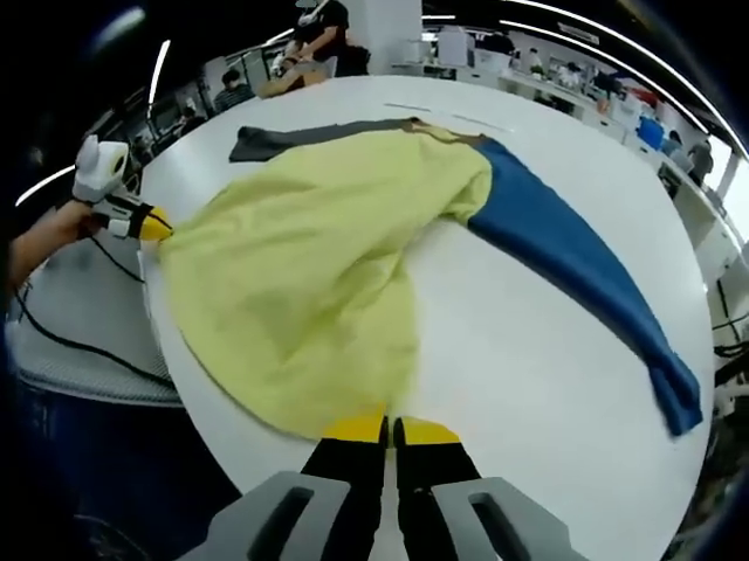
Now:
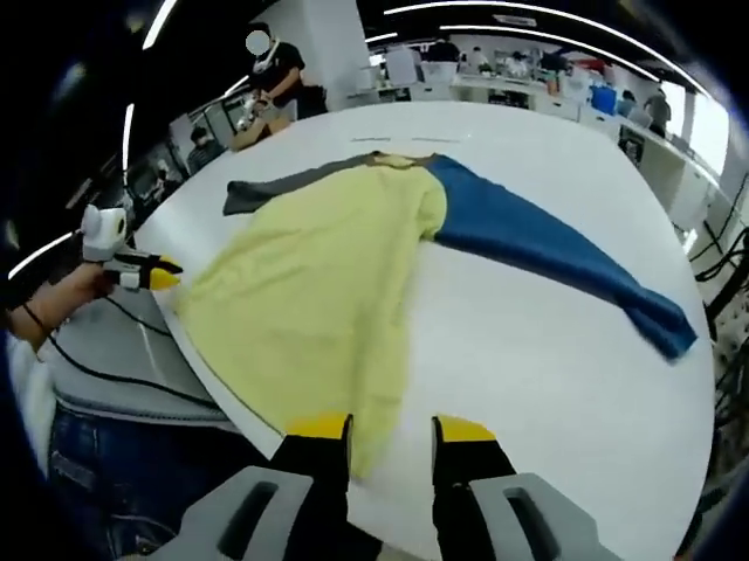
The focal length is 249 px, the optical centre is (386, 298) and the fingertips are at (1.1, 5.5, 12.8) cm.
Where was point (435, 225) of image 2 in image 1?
[471, 210]
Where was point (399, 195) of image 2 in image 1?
[439, 170]
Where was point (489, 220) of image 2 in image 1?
[533, 221]
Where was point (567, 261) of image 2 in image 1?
[605, 291]
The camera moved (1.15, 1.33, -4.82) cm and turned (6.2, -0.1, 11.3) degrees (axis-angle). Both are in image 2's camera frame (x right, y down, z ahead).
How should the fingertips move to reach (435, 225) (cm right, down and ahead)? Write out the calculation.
In image 1: (471, 210)
Lens distortion: too large to triangulate
Depth ≈ 24.4 cm
Right of the camera ≈ 5.0 cm
Down from the camera ≈ -7.5 cm
From the fingertips = (right, down, depth) - fingertips = (5.0, -7.5, 24.4) - (1.1, 5.5, 12.8) = (3.9, -13.0, 11.6) cm
Between the fingers? no
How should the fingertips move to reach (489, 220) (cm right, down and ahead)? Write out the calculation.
In image 1: (533, 221)
Lens distortion: too large to triangulate
Depth ≈ 24.2 cm
Right of the camera ≈ 11.1 cm
Down from the camera ≈ -8.5 cm
From the fingertips = (right, down, depth) - fingertips = (11.1, -8.5, 24.2) - (1.1, 5.5, 12.8) = (10.0, -14.0, 11.4) cm
Between the fingers? no
